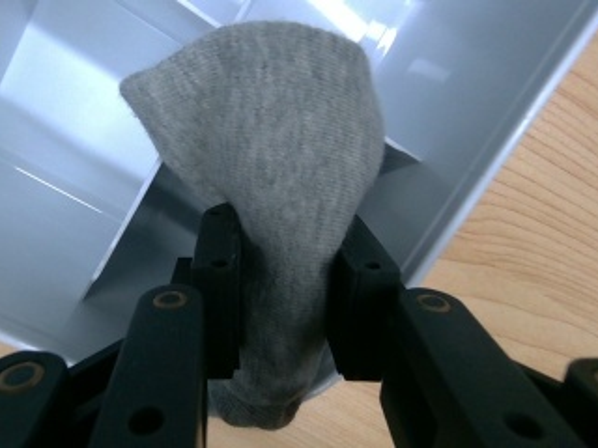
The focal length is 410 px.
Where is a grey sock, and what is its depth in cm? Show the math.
Pixel: (270, 140)
Edges: (229, 27), (324, 345)
Apparent span = sqrt((324 - 229)^2 + (345 - 27)^2) = 332 px
Real span: about 7.0 cm
Depth = focal length * real span / apparent span = 410 * 7.0 / 332 = 8.6 cm
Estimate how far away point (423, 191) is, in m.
0.102
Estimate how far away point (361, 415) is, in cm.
19.6
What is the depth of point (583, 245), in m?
0.186
